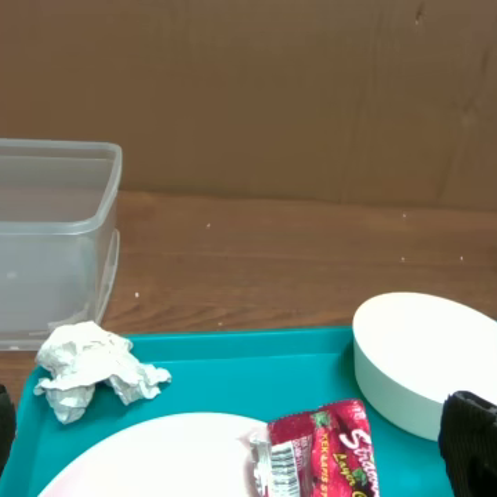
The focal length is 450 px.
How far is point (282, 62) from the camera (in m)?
0.535
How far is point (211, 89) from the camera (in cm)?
54.7
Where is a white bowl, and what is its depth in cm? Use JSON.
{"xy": [435, 349], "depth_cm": 35.2}
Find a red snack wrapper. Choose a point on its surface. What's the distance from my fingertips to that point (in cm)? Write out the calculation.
Where the fingertips would meet: pixel (224, 408), depth ≈ 9.5 cm
Red snack wrapper: pixel (315, 454), depth ≈ 23.4 cm
Forward = object depth − fingertip depth = 23.4 − 9.5 = 13.9 cm
Right of the fingertips ≈ 4.6 cm
Down from the fingertips ≈ 7.4 cm
Total distance = √(forward² + right² + down²) = √(13.9² + 4.6² + 7.4²) = 16.4 cm
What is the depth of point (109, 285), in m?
0.402
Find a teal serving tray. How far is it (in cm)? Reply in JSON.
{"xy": [269, 374], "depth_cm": 32.9}
